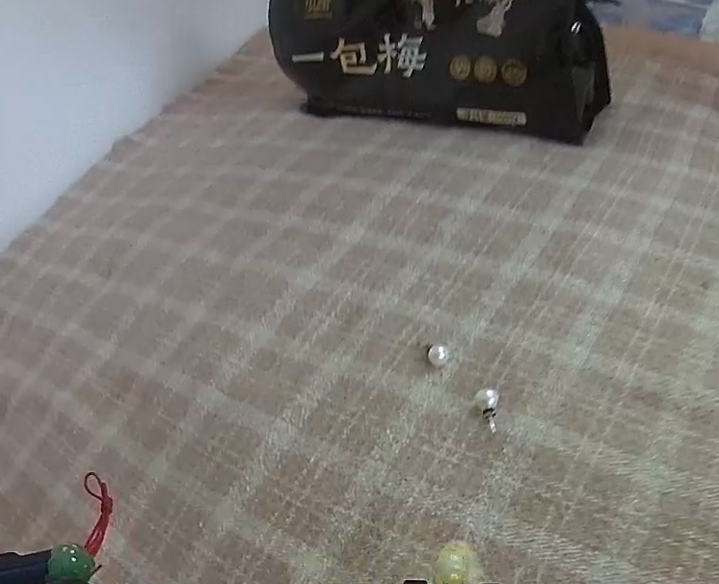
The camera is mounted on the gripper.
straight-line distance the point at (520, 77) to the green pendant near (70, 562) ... 33.8cm
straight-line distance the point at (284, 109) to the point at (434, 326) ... 30.2cm
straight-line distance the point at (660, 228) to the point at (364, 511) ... 20.1cm
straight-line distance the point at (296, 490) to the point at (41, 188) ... 44.5cm
